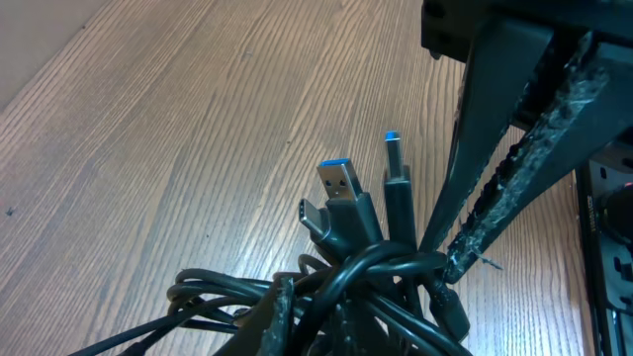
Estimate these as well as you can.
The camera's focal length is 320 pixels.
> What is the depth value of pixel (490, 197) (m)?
0.097 meters.
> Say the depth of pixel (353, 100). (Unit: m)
0.450 meters.
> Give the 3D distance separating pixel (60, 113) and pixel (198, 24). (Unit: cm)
23.9 centimeters.
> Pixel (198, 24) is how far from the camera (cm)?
51.5 centimeters.
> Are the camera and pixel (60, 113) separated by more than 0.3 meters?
Yep.
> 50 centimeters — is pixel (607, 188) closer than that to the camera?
Yep.
